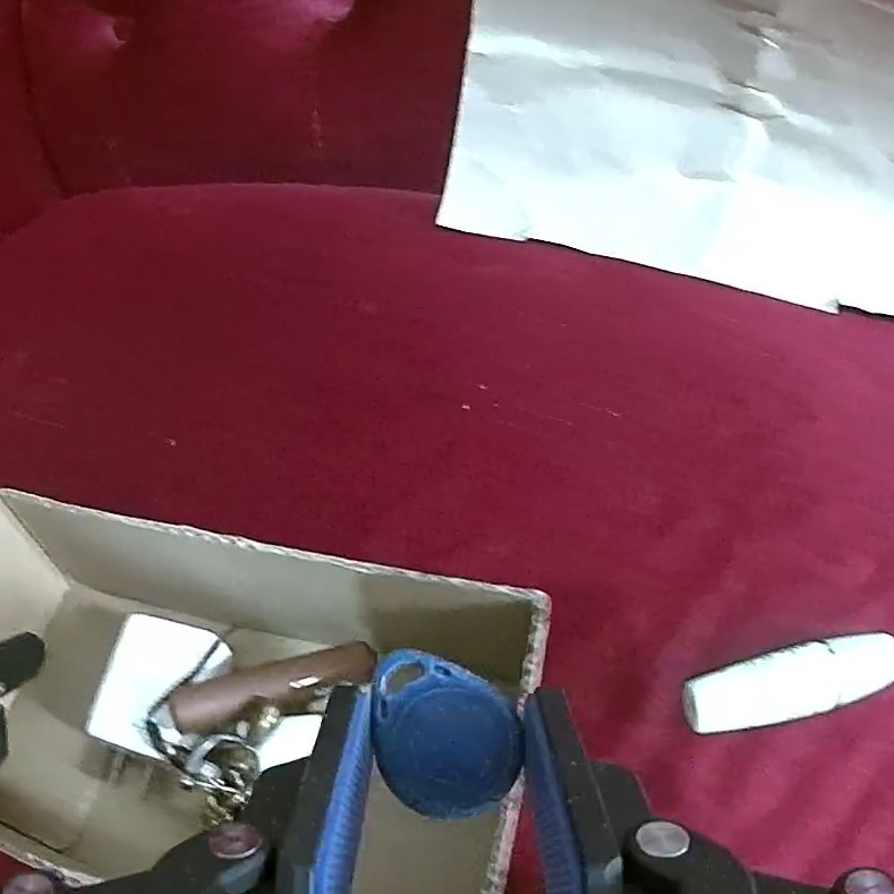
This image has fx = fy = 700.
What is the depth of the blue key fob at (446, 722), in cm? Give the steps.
Real size ~ 2.6 cm
Endpoints: (404, 806), (472, 671)
Size in the image = sqrt((472 - 404)**2 + (806 - 671)**2) = 151 px
Distance from the camera = focal length * real size / size in the image = 700 * 2.6 / 151 = 12.1 cm
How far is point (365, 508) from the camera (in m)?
0.292
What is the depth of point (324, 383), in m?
0.331
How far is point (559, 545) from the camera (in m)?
0.279
